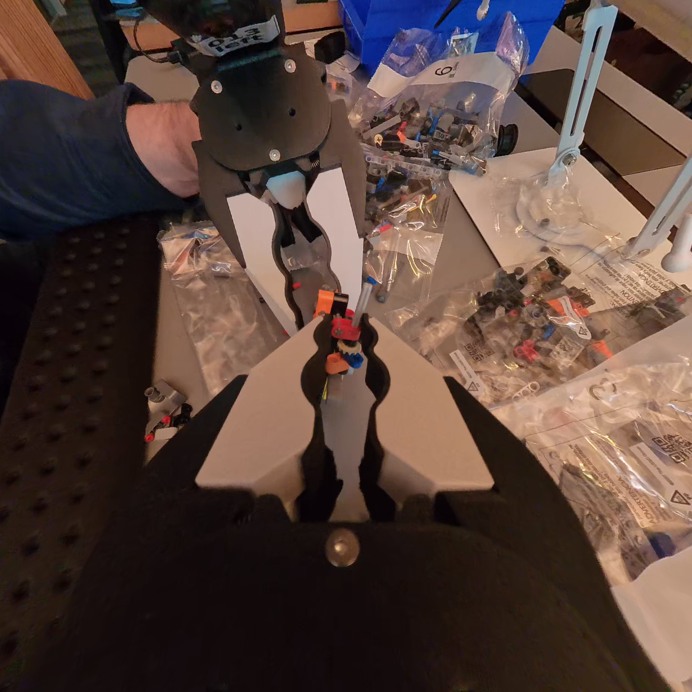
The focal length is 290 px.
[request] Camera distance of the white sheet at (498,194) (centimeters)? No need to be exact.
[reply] 32 cm
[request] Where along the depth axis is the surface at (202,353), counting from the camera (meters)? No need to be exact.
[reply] 0.24 m
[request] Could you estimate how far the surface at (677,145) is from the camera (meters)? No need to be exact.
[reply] 0.36 m
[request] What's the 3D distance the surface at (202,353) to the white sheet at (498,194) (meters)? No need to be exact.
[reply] 0.34 m
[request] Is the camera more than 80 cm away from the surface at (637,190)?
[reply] no
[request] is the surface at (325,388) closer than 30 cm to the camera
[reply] yes
